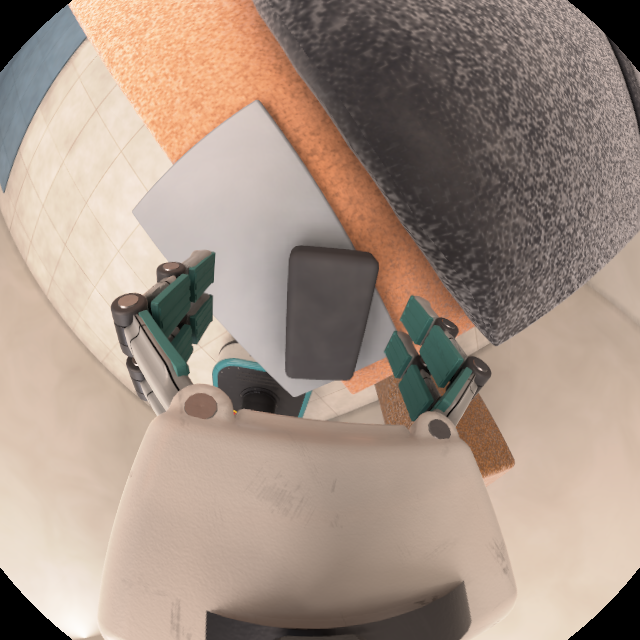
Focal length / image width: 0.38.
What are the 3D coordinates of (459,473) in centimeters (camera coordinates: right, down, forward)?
(3.4, 3.7, 4.4)

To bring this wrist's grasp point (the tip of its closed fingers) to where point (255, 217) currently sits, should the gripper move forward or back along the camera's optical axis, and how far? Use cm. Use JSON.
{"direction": "forward", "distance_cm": 3.0}

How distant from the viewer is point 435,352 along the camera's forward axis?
11.2 centimetres

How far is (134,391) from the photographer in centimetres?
137.2

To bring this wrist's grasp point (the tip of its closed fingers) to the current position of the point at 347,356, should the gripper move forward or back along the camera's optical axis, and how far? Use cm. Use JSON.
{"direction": "forward", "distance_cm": 7.3}

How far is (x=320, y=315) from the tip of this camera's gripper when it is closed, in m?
0.05

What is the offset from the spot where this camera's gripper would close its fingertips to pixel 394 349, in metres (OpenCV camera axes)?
(0.056, 0.028, 0.007)

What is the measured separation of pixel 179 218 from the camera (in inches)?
6.79

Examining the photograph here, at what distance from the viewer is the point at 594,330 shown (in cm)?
76.8

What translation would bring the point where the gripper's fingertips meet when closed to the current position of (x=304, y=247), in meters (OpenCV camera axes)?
(-0.005, -0.047, 0.033)

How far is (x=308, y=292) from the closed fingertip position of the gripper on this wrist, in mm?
38

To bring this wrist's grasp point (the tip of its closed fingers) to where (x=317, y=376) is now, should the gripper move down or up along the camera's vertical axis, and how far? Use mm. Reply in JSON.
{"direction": "down", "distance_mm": 63}

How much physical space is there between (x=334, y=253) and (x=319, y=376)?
12.0 centimetres

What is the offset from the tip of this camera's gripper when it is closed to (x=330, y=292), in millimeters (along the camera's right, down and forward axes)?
(15, -13, 37)

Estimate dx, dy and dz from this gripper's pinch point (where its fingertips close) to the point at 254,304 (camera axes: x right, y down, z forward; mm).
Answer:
(-54, -6, 73)

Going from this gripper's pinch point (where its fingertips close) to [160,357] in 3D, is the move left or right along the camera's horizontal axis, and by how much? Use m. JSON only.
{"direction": "left", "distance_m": 0.037}

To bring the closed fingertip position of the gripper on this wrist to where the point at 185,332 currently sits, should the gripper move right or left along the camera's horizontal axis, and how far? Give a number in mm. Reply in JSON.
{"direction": "left", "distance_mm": 59}

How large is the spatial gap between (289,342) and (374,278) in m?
0.09

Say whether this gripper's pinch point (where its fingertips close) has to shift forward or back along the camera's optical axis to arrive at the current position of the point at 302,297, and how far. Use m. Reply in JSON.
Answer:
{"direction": "forward", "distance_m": 0.038}

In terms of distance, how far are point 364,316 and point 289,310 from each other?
62 mm
